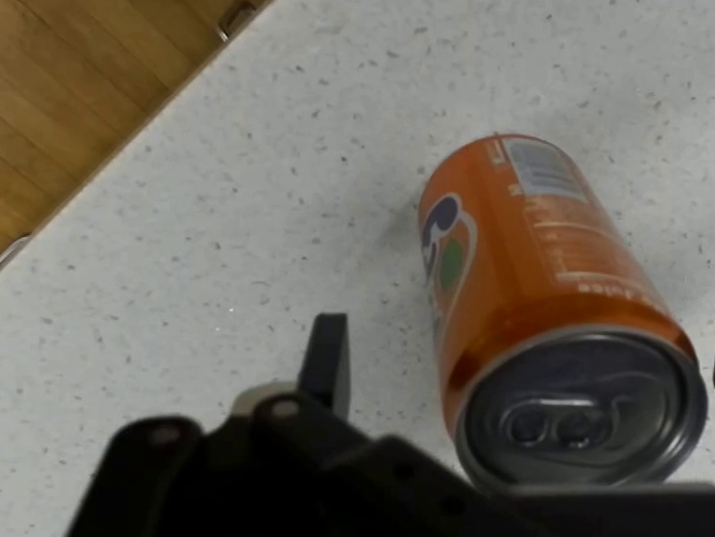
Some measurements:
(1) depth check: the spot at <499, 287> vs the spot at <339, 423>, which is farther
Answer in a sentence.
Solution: Of the pair the spot at <499, 287> and the spot at <339, 423>, the one farther out is the spot at <499, 287>.
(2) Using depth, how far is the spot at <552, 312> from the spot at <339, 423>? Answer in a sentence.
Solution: A straight line from the spot at <552, 312> to the spot at <339, 423> would be 5.1cm long.
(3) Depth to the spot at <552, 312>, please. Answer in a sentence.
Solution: Relative to the camera, the spot at <552, 312> sits at a depth of 13.4cm.
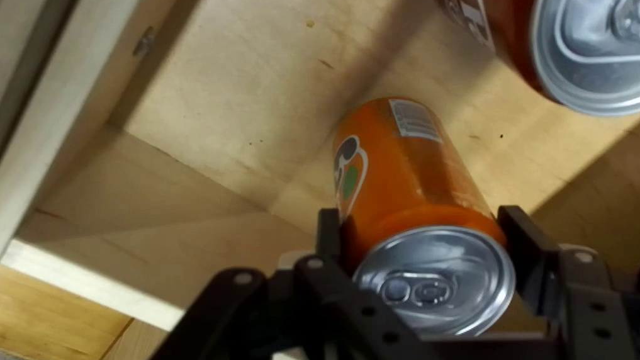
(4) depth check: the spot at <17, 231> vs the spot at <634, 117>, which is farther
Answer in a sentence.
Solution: Of the pair the spot at <17, 231> and the spot at <634, 117>, the one farther out is the spot at <634, 117>.
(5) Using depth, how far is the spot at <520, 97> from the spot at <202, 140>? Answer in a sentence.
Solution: A straight line from the spot at <520, 97> to the spot at <202, 140> would be 16.3cm long.
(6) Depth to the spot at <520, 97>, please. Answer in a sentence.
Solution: Relative to the camera, the spot at <520, 97> sits at a depth of 23.0cm.
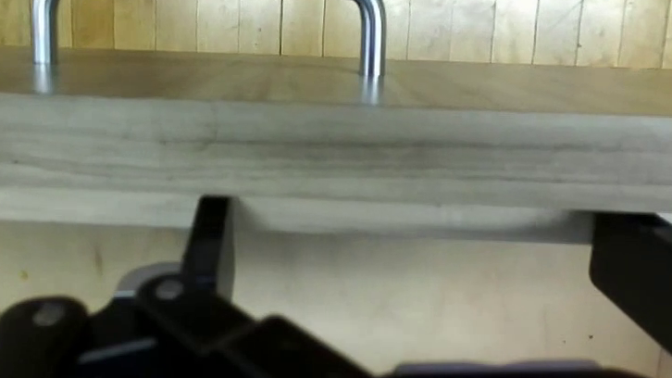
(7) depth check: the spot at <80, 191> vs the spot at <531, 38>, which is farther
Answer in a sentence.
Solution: Of the pair the spot at <80, 191> and the spot at <531, 38>, the one farther out is the spot at <531, 38>.
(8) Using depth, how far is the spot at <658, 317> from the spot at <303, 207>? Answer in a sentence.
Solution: A straight line from the spot at <658, 317> to the spot at <303, 207> would be 7.4cm long.
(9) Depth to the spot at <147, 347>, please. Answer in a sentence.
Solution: Relative to the camera, the spot at <147, 347> sits at a depth of 10.5cm.
